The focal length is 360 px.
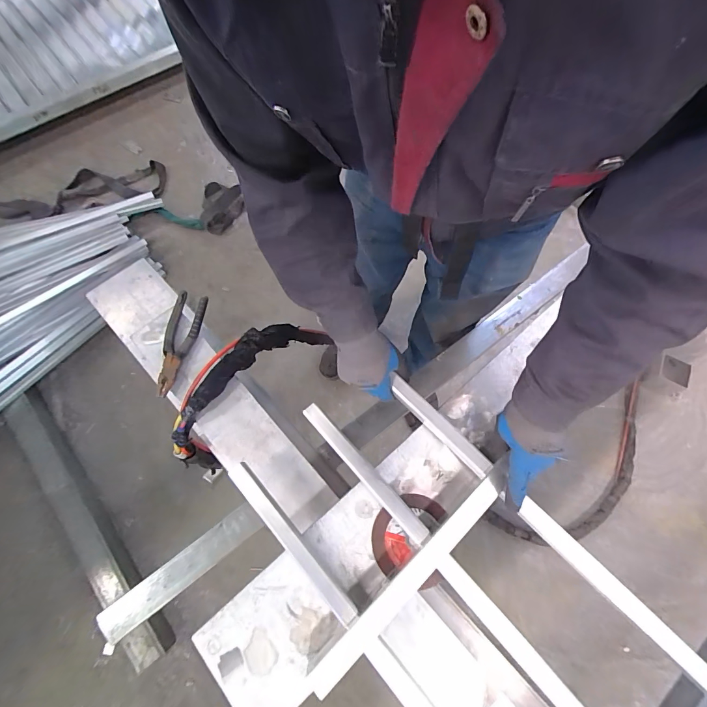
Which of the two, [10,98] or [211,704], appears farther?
[211,704]

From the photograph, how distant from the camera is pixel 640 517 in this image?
46.59 inches

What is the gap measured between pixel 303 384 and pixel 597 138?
114.9cm

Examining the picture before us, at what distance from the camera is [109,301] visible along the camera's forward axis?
806 millimetres

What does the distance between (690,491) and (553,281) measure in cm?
98.1

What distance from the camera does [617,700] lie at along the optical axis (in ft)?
3.384

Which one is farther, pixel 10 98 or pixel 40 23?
pixel 40 23

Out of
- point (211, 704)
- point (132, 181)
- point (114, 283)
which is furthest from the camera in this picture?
point (132, 181)

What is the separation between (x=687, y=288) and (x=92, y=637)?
1645mm

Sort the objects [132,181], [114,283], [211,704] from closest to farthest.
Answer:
[114,283]
[211,704]
[132,181]

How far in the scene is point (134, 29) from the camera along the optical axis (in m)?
0.691

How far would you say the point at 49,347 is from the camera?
1607 mm

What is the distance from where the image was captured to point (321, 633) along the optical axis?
48.8cm

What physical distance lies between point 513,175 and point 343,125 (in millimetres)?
152

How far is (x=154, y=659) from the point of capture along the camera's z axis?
103.5 centimetres

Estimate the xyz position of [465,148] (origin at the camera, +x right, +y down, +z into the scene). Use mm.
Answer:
(78, -143, 254)

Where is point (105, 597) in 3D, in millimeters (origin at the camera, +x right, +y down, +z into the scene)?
(-746, 735, 1086)

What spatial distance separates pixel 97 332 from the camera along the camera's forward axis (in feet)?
5.880

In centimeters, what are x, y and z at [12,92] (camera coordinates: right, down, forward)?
(-45.3, -34.7, 47.8)

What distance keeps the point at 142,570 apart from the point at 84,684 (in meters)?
0.326

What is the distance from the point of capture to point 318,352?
134.9 cm

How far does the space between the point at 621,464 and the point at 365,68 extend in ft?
4.752

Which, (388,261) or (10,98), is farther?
(388,261)
